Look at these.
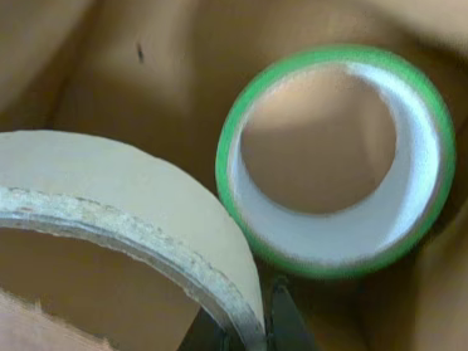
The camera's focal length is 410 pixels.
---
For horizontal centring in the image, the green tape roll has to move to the left.
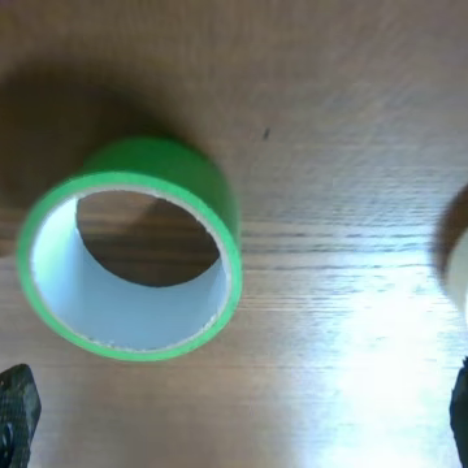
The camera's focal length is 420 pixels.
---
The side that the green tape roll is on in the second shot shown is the left.
